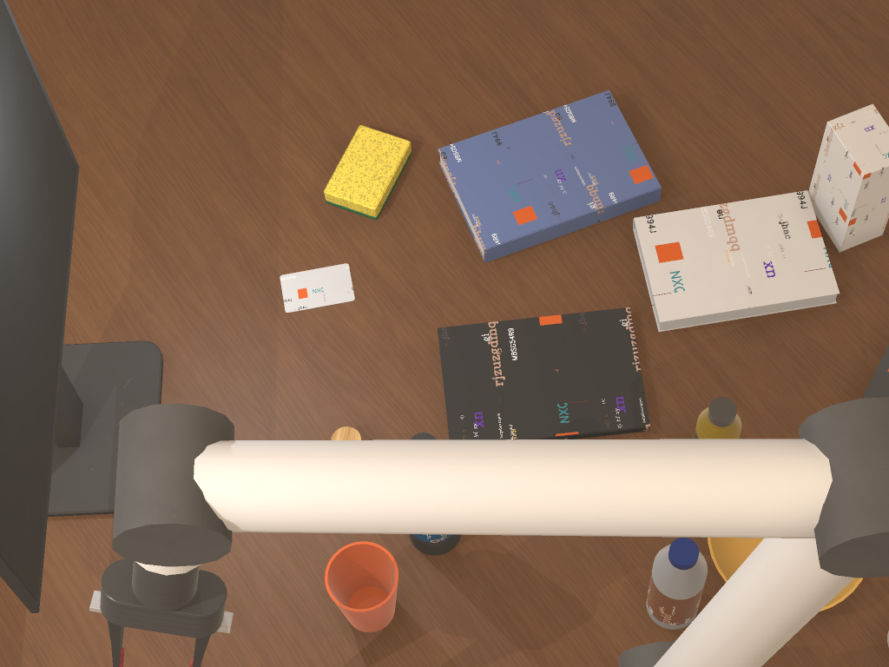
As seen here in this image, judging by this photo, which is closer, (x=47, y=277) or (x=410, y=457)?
(x=410, y=457)

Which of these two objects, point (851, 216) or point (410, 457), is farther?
point (851, 216)

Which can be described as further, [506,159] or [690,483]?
[506,159]

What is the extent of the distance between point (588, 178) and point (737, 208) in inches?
7.32

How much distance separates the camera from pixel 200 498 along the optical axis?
4.028 feet

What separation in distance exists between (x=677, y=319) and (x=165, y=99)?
0.738m

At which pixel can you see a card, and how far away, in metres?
[317,287], 2.001 metres

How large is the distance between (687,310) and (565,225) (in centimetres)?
18.7

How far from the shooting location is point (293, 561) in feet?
6.023

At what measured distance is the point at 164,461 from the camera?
4.049 feet

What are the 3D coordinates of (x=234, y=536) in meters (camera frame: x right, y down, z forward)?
(-0.238, 0.230, 1.854)

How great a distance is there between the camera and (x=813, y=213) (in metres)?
1.990

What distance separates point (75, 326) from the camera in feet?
6.538

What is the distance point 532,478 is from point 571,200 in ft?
2.895

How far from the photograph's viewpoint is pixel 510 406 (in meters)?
1.901

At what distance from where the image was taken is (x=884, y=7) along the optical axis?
2.163 metres

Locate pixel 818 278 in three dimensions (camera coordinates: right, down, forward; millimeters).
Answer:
(445, -66, 1947)

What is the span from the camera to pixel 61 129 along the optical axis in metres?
1.856
